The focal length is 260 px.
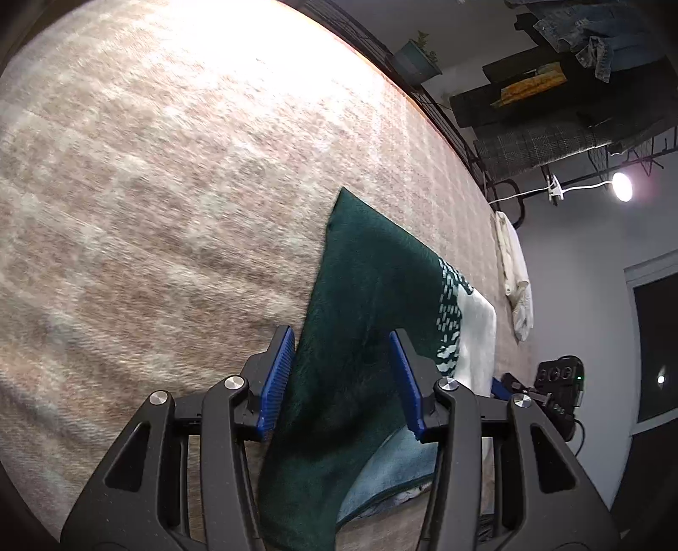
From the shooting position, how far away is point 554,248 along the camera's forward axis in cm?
108.9

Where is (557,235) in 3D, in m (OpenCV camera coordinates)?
(1.237, -0.197, 1.084)

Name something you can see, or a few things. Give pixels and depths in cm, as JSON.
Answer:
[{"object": "plaid bed cover", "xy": [169, 190], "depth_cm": 10.2}]

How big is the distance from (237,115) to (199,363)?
143 millimetres

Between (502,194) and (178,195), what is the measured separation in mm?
1473

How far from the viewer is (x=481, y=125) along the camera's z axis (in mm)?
780

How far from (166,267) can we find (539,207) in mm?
1744

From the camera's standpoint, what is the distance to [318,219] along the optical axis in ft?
0.520

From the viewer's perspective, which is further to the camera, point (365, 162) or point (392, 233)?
point (365, 162)

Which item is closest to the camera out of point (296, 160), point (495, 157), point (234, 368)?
point (234, 368)

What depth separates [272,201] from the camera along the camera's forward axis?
140mm

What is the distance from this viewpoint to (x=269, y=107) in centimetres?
15.3

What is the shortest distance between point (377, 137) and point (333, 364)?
21.0cm

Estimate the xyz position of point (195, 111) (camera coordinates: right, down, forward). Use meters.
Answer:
(-0.085, -0.094, 0.117)

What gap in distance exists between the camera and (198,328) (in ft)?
0.329

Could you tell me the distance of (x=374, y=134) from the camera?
231 mm

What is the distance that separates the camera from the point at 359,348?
0.146 meters

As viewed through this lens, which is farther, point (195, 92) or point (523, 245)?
point (523, 245)
